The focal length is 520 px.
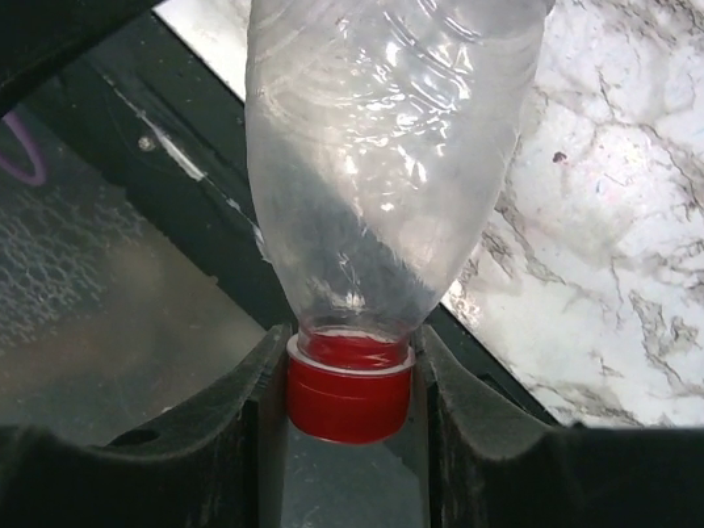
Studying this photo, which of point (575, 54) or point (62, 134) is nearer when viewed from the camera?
point (575, 54)

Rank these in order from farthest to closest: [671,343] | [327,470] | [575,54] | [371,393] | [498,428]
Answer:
[327,470] → [671,343] → [575,54] → [371,393] → [498,428]

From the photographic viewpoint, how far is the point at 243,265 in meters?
0.427

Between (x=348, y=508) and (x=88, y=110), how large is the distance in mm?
410

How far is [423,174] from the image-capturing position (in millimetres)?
124

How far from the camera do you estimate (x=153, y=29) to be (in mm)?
386

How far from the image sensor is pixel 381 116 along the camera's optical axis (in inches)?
4.86

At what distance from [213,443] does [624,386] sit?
424mm

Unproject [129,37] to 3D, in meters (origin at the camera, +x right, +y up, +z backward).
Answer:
(-0.165, 0.168, -0.390)

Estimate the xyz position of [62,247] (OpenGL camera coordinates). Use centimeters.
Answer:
(-24.5, 1.4, -44.8)

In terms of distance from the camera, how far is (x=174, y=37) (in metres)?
0.386

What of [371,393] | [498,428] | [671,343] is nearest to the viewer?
[498,428]

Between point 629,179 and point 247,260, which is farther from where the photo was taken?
point 247,260

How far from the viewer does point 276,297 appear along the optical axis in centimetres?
43.1

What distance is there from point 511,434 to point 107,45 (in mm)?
426

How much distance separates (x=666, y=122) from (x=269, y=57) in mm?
333

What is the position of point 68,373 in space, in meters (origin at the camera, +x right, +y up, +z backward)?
(-0.261, -0.102, -0.486)

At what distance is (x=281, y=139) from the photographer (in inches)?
4.98

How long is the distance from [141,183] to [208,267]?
8.4 centimetres

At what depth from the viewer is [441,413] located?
0.088 m

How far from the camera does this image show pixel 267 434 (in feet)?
0.327
